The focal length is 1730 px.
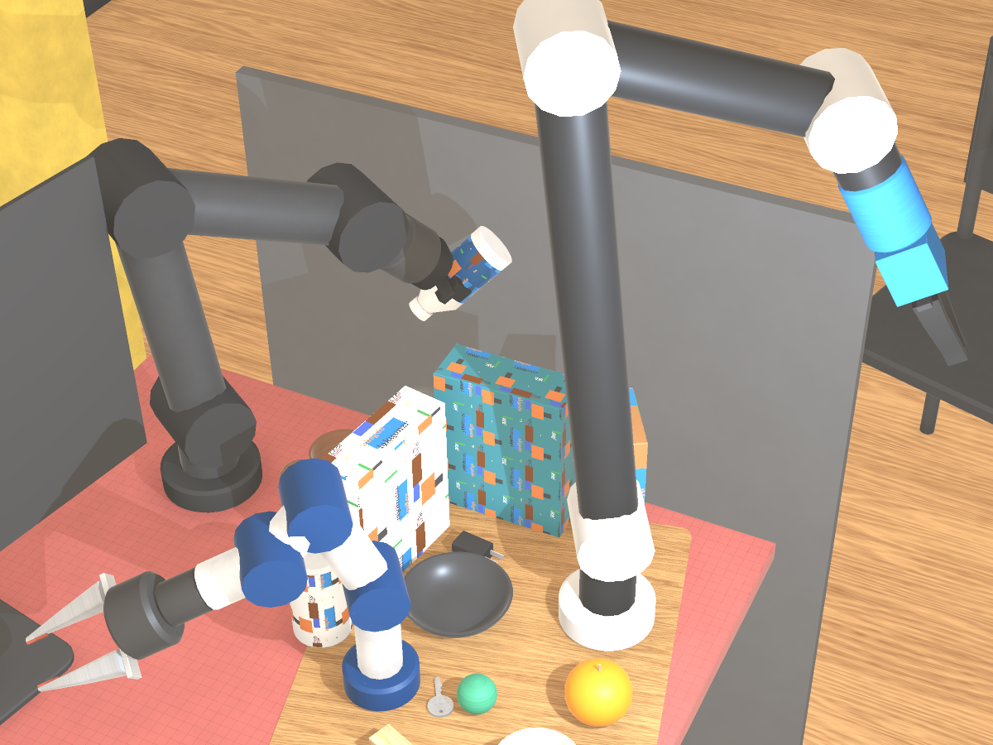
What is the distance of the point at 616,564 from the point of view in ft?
5.966

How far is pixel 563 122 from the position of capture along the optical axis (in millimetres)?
1491

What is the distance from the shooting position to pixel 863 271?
6.803ft

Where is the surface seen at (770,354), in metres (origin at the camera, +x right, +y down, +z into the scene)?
(0.350, -0.023, 2.211)

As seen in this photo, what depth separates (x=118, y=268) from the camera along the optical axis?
9.755 ft

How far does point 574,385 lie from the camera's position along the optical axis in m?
1.691

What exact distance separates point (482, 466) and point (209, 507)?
0.332 metres

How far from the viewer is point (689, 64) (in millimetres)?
1495

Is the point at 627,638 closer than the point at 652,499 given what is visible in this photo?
Yes

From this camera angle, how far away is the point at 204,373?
1.971 metres

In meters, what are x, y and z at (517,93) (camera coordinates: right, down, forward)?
(0.054, -0.709, 4.396)

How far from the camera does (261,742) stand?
180.4 centimetres

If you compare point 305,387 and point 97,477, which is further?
point 305,387

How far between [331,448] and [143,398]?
0.313m

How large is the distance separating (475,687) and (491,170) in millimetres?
733

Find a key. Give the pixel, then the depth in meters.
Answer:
(439, 702), 1.837 meters

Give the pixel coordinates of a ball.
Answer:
(477, 694)

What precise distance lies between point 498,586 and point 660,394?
49.2cm
